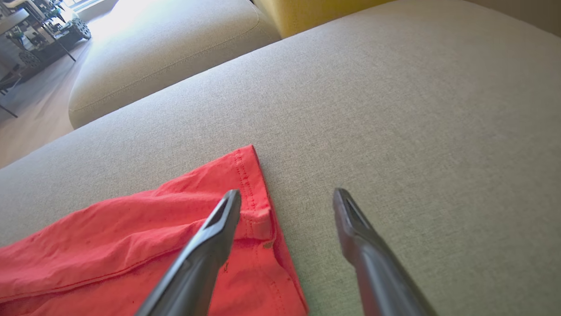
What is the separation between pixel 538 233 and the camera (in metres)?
0.131

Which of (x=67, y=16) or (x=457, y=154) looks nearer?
(x=457, y=154)

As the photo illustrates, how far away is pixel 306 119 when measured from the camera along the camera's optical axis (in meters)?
0.232

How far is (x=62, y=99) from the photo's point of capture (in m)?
1.538

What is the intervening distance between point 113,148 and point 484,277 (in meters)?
0.376

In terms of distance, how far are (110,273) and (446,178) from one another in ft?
0.856

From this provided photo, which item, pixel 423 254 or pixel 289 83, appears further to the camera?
pixel 289 83

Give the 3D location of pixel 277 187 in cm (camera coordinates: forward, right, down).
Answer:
(19.1, -0.2, 2.5)

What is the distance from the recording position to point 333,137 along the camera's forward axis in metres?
0.210

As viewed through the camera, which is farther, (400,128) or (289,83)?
(289,83)

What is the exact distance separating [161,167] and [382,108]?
0.227 m

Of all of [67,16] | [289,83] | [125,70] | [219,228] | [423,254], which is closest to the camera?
[219,228]

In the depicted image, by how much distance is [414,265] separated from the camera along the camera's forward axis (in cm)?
13.8

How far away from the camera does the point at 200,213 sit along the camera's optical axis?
17.7 cm

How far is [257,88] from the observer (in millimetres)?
286

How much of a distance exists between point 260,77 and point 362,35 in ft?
0.479

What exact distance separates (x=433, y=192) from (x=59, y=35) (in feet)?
10.542

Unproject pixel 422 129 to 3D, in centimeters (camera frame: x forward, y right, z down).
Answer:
(19.3, 12.0, -2.4)

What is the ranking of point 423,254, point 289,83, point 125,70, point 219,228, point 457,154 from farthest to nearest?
point 125,70, point 289,83, point 457,154, point 423,254, point 219,228

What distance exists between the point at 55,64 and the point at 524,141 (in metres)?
3.144

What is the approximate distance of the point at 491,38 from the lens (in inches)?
9.86

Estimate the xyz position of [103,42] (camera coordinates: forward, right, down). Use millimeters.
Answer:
(735, -556, -364)

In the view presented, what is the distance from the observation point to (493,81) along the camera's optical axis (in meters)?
0.209
